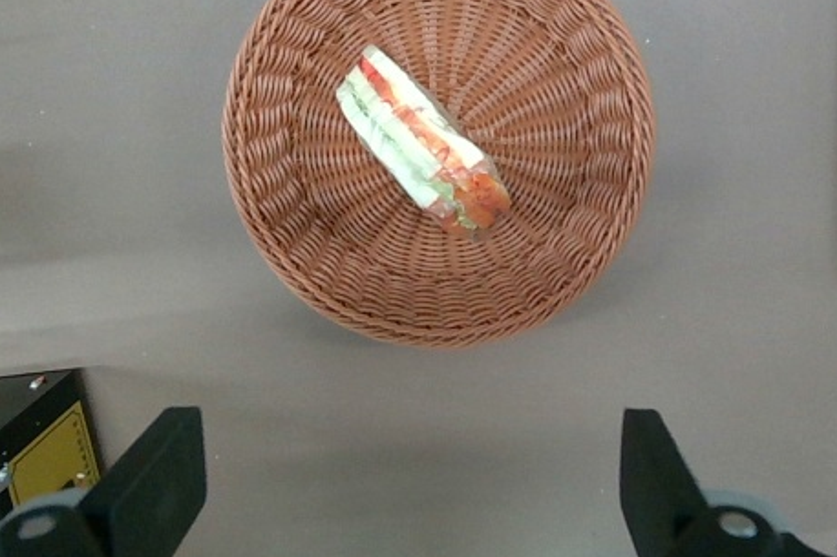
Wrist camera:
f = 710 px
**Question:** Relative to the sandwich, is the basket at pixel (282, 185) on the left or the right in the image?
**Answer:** left

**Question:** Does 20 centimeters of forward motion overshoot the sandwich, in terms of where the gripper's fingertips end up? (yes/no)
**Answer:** No.

